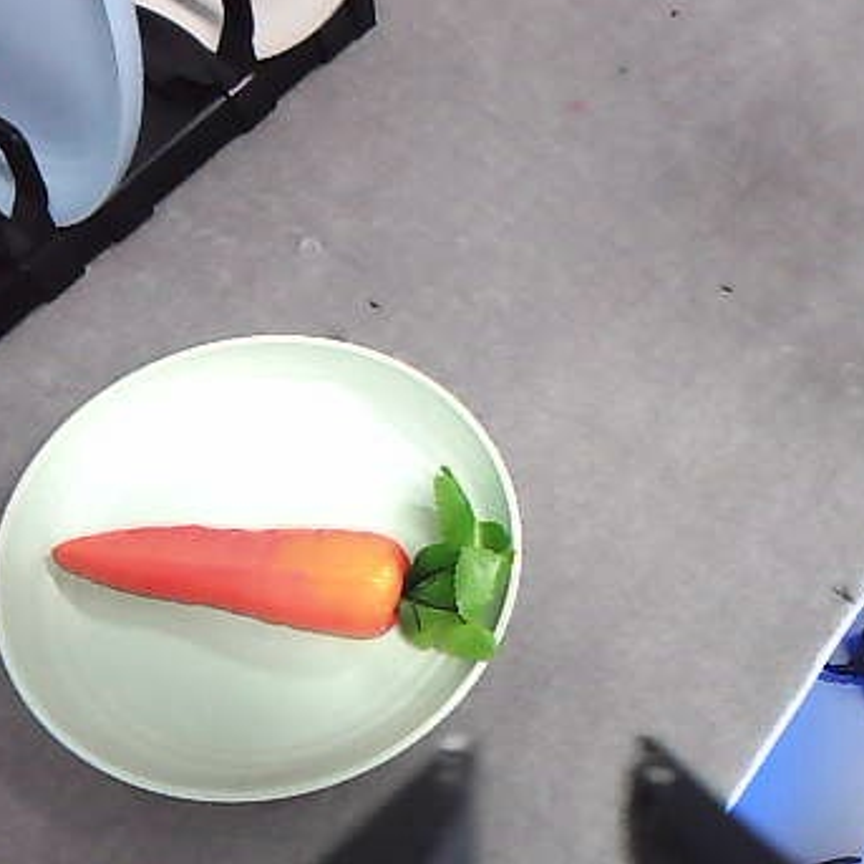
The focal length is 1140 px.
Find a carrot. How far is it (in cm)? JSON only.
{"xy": [323, 580], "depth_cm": 42.8}
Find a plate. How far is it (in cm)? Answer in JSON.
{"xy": [273, 429], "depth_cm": 48.5}
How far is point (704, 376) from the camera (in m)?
0.515
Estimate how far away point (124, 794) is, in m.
0.425
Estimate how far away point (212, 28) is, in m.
0.568
